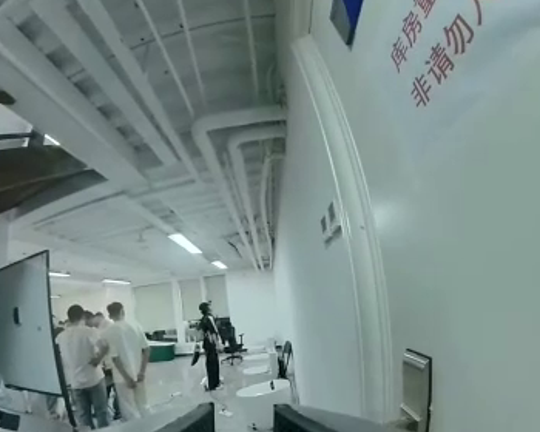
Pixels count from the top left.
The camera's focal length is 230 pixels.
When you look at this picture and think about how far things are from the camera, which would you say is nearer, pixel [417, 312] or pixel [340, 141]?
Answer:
pixel [417, 312]
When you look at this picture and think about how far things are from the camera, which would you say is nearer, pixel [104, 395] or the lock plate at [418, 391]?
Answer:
the lock plate at [418, 391]
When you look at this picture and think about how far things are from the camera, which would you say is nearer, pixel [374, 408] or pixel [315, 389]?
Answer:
pixel [374, 408]
